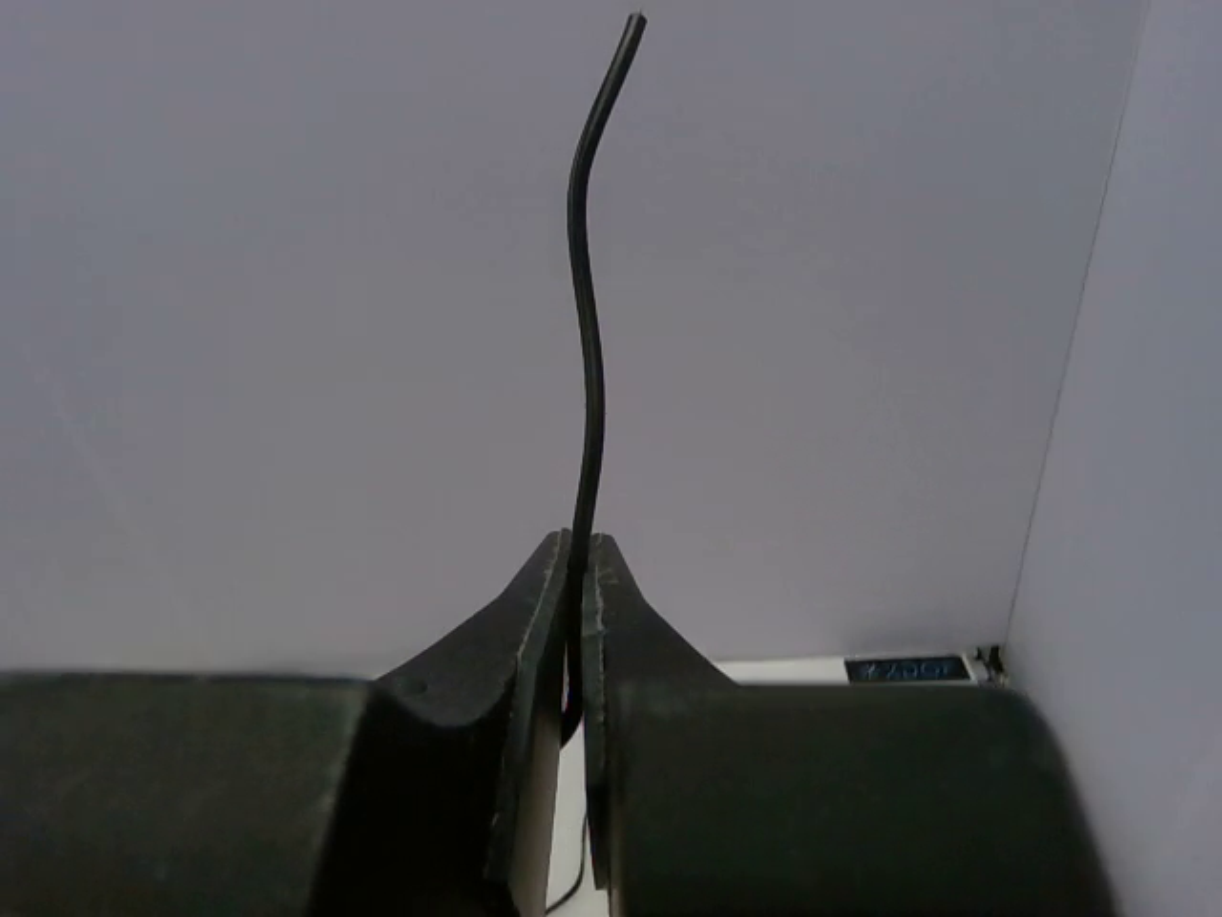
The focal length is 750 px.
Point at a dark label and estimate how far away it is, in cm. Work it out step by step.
Location: (913, 667)
Edges: (848, 671), (965, 667)
Size in the image = sqrt((965 - 848)^2 + (671 - 667)^2) = 117 px
True size ≈ 10.8 cm
Depth = focal length * true size / size in the image = 750 * 10.8 / 117 = 69.2 cm
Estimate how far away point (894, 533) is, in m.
0.655
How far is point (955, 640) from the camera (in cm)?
72.1
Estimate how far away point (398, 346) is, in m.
0.586
